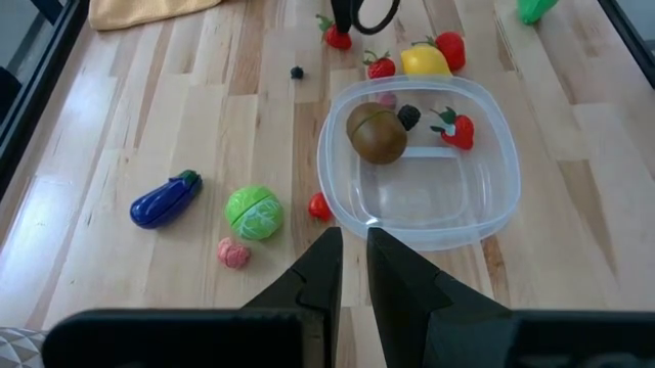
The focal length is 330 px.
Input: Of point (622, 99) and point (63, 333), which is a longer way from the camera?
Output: point (622, 99)
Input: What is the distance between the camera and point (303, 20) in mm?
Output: approximately 448 millimeters
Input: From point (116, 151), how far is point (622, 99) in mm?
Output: approximately 564 millimeters
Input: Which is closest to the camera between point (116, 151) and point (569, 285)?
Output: point (569, 285)
